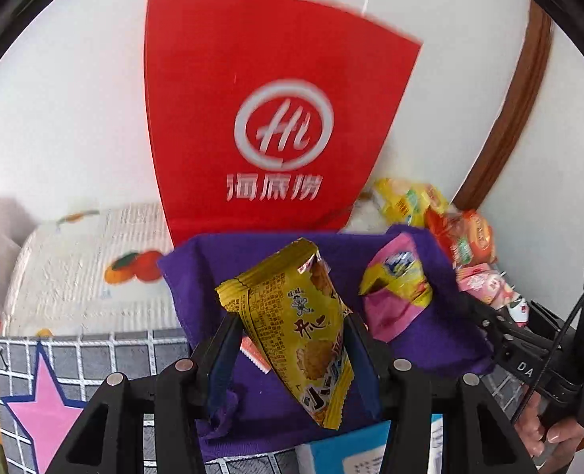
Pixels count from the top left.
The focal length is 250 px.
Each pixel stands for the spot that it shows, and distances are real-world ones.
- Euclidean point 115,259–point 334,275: 10.6 inches.
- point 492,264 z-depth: 15.1 inches.
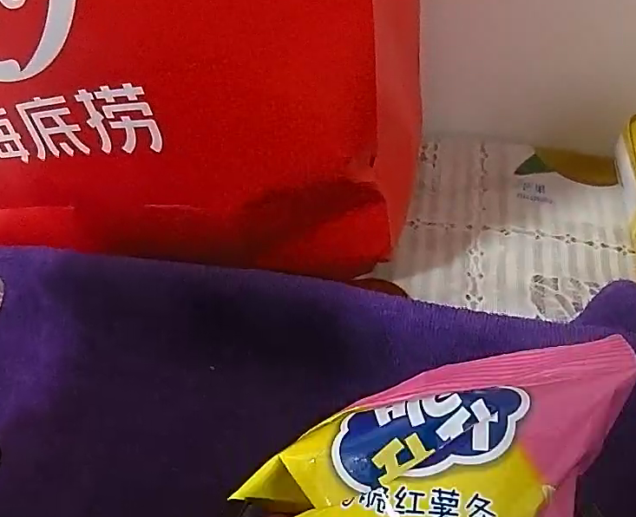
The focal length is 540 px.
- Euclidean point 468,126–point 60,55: 7.9 inches.
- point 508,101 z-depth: 10.0 inches.
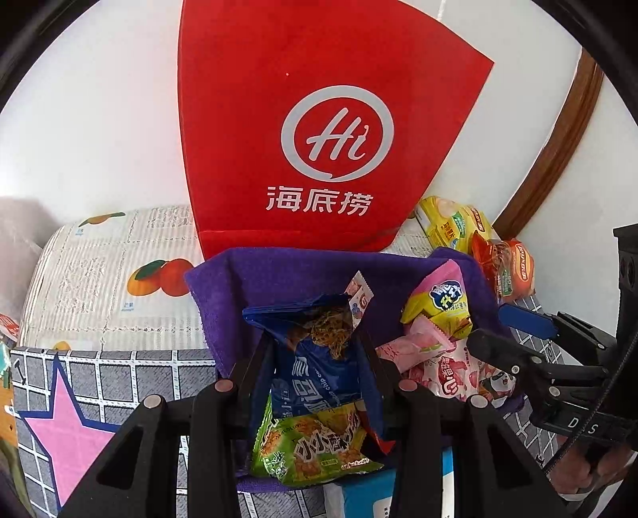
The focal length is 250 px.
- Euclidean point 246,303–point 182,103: 6.9 inches.
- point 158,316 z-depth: 8.0 inches.
